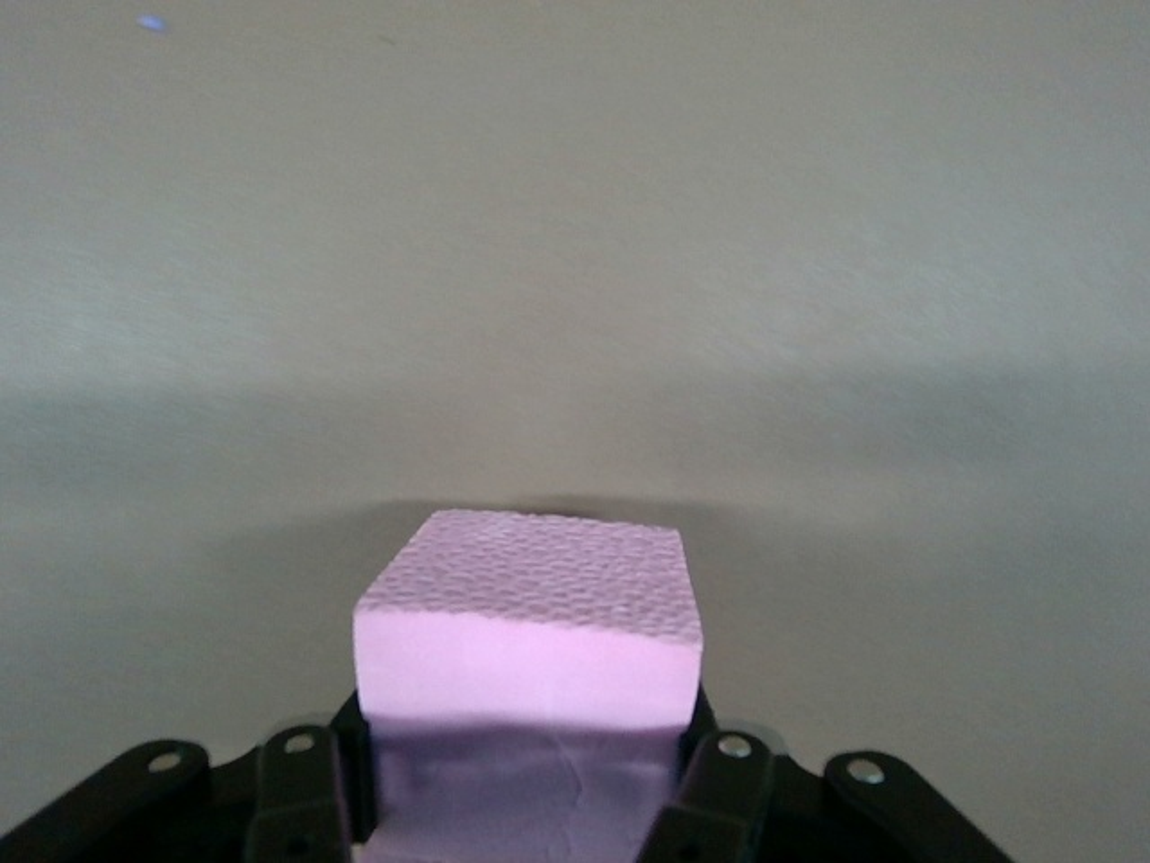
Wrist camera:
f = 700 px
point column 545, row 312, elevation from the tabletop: 0.0 centimeters
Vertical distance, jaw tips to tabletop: 5.3 centimeters
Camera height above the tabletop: 21.1 centimeters
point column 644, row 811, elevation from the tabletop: 9.9 centimeters
